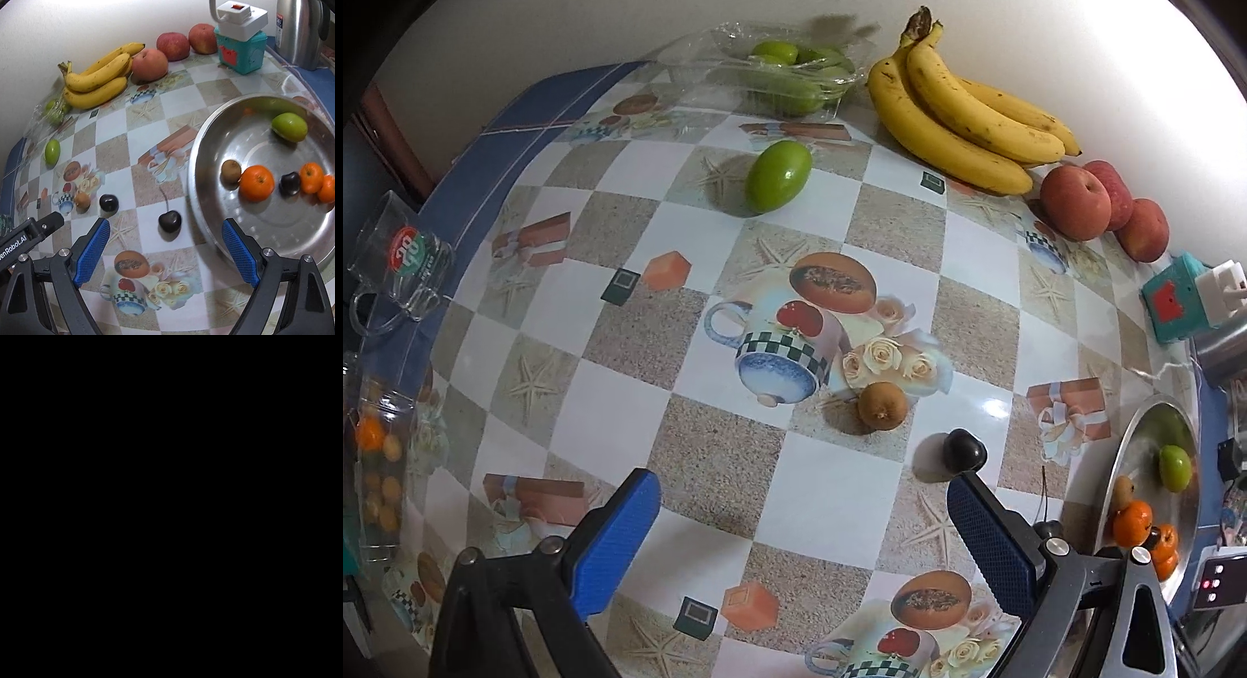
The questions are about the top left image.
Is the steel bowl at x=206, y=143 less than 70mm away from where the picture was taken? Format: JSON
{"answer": false}

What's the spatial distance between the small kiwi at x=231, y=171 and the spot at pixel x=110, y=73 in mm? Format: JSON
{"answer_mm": 285}

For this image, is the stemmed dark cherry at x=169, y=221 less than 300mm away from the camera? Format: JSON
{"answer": true}

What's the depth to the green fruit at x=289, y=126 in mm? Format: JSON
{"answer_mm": 153}

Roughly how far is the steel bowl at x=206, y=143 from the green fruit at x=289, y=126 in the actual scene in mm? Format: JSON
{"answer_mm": 117}

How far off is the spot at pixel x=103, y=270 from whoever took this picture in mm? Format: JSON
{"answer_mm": 180}

